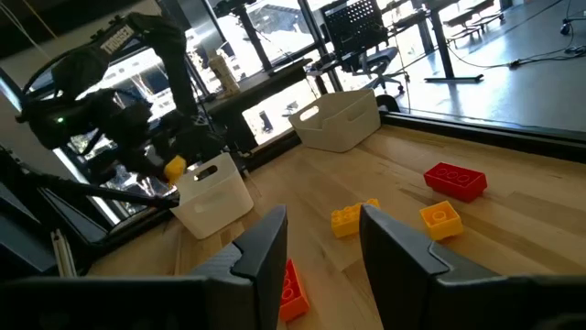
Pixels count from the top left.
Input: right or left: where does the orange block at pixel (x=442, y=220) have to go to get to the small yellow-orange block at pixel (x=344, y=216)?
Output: left
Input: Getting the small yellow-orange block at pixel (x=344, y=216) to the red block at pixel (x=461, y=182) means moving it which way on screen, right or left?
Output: right
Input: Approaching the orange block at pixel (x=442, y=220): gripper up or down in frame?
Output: down
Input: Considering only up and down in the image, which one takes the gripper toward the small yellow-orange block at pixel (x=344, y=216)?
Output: down
